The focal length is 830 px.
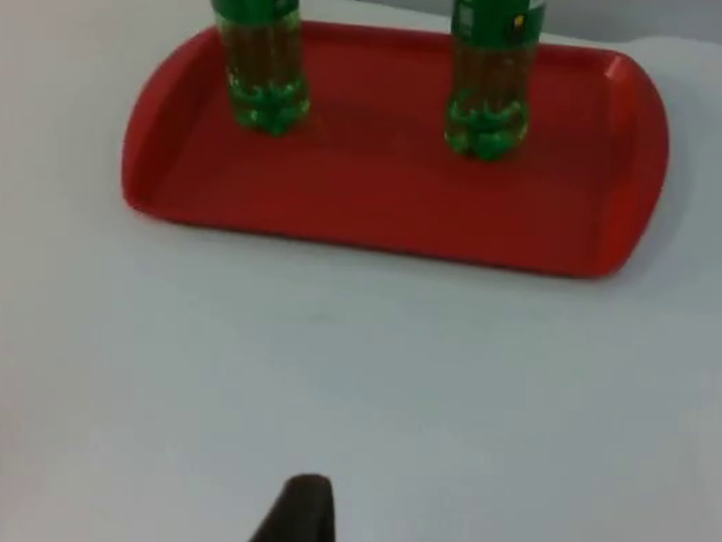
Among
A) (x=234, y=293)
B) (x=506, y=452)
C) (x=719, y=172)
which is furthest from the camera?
(x=719, y=172)

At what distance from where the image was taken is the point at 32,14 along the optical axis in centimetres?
78.7

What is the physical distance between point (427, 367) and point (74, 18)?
1.669ft

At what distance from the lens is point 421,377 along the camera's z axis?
480mm

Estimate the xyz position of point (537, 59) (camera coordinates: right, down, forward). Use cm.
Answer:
(14.5, -17.4, 69.2)

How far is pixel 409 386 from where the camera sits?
1.560 feet

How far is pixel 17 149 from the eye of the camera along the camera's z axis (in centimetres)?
64.3

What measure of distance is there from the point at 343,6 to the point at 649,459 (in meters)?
0.513

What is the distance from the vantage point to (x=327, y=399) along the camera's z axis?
47.1 centimetres

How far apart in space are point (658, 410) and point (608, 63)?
1.076ft

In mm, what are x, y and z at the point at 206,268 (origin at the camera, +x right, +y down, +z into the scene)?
(-102, -1, 548)

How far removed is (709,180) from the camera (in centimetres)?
59.3

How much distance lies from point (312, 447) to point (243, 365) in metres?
0.072

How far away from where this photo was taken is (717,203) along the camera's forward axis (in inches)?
22.66

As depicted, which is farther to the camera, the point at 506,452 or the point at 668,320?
the point at 668,320

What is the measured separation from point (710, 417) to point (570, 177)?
20.8 centimetres

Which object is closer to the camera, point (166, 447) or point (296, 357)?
point (166, 447)

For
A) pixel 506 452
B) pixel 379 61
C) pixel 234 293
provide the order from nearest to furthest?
pixel 506 452
pixel 234 293
pixel 379 61

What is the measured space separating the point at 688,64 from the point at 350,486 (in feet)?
1.564

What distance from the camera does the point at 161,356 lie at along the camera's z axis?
0.497 m

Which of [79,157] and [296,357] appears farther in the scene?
[79,157]

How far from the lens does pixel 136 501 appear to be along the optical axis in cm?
43.0

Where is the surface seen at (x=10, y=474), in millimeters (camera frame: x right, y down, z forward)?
(-186, 109, 444)
